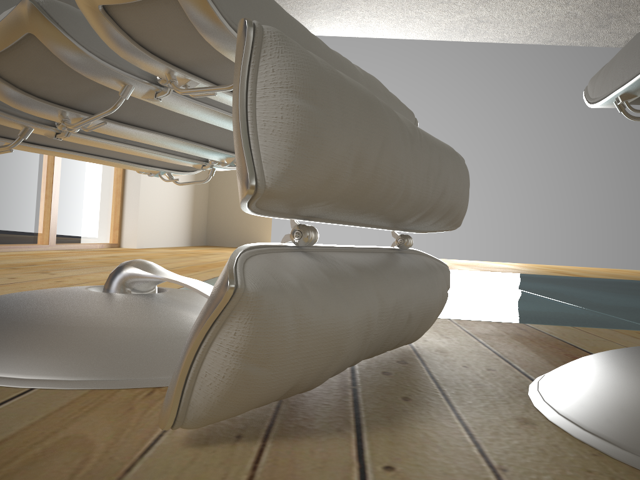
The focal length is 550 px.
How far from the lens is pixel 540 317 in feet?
4.20

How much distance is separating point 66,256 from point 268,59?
8.43 feet

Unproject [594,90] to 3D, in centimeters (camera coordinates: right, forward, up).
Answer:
(38, 76, 18)

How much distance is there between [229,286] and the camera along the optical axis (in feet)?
1.19

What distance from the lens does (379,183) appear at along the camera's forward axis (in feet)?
1.57

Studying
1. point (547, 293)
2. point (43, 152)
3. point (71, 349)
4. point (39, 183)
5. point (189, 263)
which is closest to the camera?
point (71, 349)

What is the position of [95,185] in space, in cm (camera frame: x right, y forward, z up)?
(-152, 376, 26)

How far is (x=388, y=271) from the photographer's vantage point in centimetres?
62

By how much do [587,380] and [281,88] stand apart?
0.41 m

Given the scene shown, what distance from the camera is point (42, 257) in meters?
2.49

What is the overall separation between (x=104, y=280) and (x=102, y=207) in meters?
2.51

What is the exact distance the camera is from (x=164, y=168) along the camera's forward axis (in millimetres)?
966

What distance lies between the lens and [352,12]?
18.3 feet

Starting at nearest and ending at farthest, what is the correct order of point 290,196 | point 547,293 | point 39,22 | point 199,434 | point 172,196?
point 290,196 < point 199,434 < point 39,22 < point 547,293 < point 172,196

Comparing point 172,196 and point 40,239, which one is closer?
point 40,239

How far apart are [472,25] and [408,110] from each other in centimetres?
544

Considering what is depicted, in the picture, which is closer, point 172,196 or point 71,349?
point 71,349

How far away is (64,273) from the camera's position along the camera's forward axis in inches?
68.2

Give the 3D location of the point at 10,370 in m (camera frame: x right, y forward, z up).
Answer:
(-0.30, 0.53, -0.14)

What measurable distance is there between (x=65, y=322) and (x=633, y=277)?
4.12 meters

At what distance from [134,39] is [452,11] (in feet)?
18.1

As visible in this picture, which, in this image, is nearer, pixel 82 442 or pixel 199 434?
pixel 82 442

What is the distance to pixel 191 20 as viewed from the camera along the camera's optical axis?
0.44m
